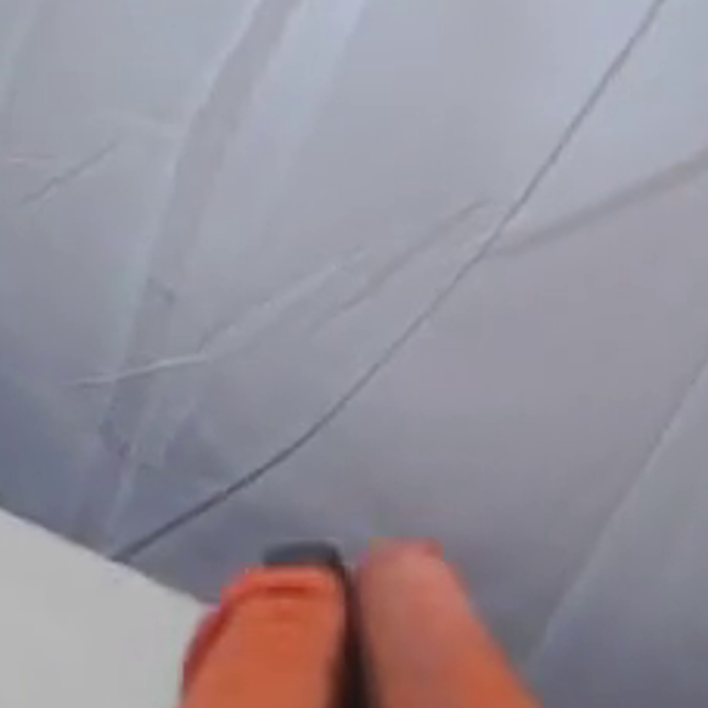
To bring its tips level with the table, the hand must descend 25.6 cm.
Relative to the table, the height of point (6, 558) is 0.0 cm.
